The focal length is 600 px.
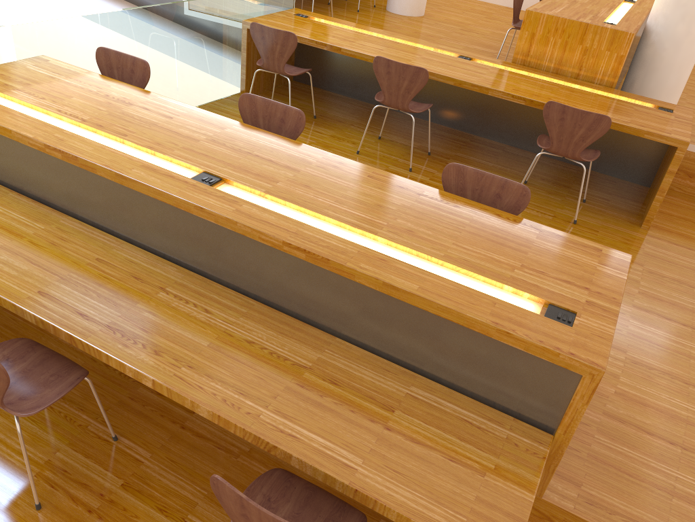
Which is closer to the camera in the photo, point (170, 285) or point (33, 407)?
point (33, 407)

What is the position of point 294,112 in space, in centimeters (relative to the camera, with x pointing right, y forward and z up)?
(-26, 291, 72)

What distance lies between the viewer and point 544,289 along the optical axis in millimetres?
2039

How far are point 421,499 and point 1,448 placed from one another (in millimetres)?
1673

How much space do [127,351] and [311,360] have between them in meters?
0.61

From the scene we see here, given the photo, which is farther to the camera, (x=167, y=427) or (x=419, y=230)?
(x=167, y=427)

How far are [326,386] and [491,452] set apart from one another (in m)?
0.55

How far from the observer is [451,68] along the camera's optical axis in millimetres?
4153

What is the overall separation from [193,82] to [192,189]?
2474mm

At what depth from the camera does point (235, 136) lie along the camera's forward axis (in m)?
2.76

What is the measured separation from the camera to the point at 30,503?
7.04 ft

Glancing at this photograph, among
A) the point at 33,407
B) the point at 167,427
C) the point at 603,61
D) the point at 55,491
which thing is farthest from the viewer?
the point at 603,61

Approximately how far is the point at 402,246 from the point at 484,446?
73 centimetres

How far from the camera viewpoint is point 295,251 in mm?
2088

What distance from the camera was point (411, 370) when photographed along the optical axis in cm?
210

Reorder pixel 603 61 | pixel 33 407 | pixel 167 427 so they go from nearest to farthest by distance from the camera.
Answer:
pixel 33 407 < pixel 167 427 < pixel 603 61

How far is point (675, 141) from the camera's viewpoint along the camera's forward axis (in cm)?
354

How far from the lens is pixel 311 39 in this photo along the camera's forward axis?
14.3 feet

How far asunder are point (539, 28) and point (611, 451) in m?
3.17

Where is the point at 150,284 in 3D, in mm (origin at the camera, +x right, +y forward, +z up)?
(-751, 2292, -89)

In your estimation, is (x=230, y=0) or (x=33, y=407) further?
(x=230, y=0)

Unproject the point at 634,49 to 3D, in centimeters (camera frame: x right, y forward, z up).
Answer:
(262, 549, 193)

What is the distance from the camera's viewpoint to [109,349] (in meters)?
1.98
